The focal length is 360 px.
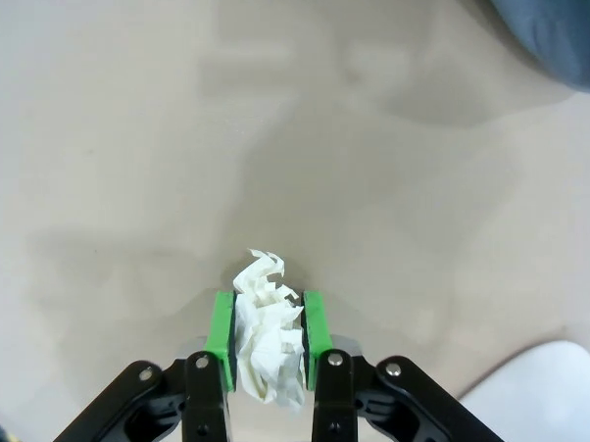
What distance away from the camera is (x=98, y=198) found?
13.8 cm

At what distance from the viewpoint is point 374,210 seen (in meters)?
0.140

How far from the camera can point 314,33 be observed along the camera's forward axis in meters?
0.112

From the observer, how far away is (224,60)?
11.6cm

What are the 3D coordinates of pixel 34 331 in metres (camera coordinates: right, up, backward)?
(-0.166, -0.069, -0.176)

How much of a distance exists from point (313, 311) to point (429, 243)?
59mm

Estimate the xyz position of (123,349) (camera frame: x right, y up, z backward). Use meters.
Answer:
(-0.097, -0.071, -0.176)

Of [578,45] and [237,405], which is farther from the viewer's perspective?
[237,405]

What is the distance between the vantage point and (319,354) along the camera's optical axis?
108mm

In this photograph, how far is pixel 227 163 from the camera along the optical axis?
0.132 metres

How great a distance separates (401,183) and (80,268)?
0.154m

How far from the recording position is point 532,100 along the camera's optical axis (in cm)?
11.8

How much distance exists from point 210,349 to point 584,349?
22.9 centimetres

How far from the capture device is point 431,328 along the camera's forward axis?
16.6cm

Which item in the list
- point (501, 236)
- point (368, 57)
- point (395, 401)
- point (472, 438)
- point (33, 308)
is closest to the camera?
point (472, 438)

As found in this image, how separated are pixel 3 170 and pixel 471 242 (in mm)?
225

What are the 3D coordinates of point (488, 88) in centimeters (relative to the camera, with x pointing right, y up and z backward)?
(7.4, 5.2, -11.7)

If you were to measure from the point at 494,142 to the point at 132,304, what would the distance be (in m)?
0.181

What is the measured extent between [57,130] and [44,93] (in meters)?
0.018

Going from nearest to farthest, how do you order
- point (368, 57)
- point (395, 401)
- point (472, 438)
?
1. point (472, 438)
2. point (395, 401)
3. point (368, 57)

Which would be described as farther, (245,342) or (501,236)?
(501,236)

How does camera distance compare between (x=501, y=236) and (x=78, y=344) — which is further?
(x=78, y=344)

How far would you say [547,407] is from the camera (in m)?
0.139
